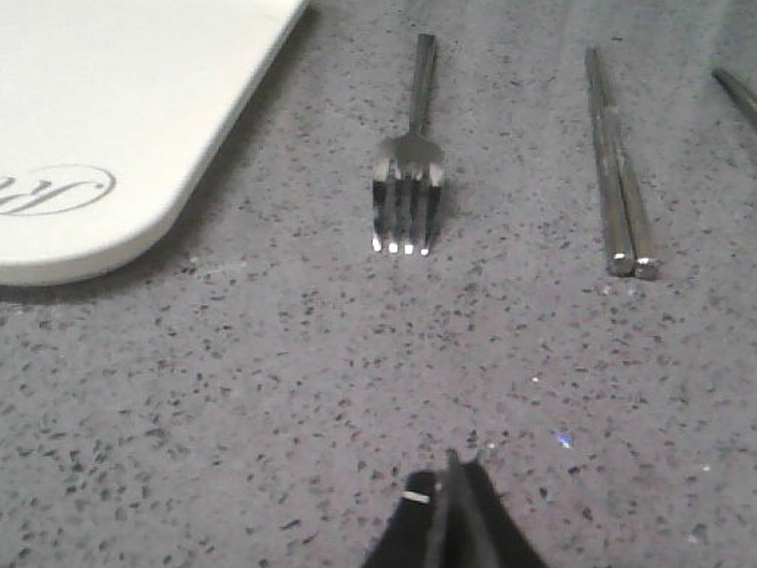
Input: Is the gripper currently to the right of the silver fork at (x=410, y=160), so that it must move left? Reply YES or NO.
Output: YES.
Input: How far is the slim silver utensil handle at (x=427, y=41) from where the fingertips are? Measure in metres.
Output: 0.290
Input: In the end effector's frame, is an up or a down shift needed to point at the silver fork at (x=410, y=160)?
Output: up
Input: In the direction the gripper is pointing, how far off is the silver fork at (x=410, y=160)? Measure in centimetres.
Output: 14.1
